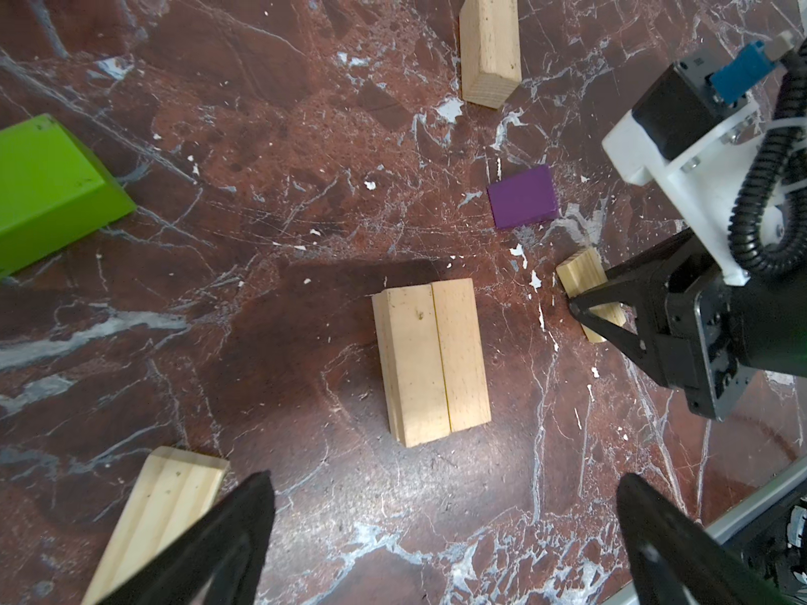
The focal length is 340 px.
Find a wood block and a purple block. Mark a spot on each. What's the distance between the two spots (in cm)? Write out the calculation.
Wood block: at (179, 480), depth ≈ 14.4 cm
Purple block: at (522, 198), depth ≈ 22.6 cm
Difference across the image ≈ 21.2 cm
Depth difference = 22.6 − 14.4 = 8.2 cm
Straight-line distance = √(difference across the image² + depth difference²) = √(21.2² + 8.2²) = 22.7 cm
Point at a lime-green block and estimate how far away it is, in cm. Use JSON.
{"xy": [45, 194], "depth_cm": 12.4}
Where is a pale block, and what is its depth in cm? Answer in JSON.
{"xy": [455, 305], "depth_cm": 18.6}
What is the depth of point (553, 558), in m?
0.23
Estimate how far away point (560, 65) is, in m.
0.27
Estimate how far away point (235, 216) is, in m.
0.17
